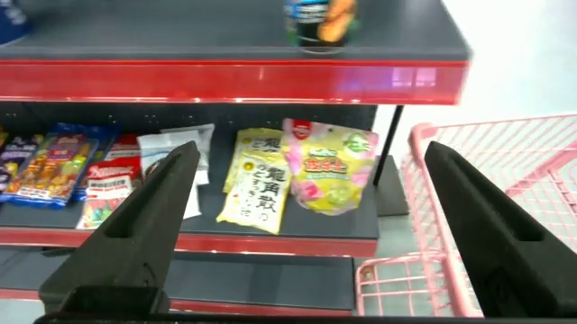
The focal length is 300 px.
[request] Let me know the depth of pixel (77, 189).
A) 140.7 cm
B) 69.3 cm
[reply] B
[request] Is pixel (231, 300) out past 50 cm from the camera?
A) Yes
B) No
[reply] A
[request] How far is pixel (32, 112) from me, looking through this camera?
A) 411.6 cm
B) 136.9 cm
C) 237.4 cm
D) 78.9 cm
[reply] D
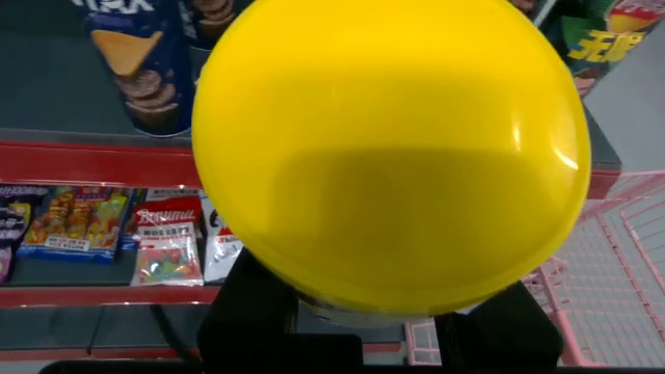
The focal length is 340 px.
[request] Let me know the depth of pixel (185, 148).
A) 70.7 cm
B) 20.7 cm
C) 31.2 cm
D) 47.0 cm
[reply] C
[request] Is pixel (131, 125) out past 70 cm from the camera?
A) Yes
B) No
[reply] B
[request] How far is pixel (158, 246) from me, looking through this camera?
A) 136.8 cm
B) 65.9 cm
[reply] B
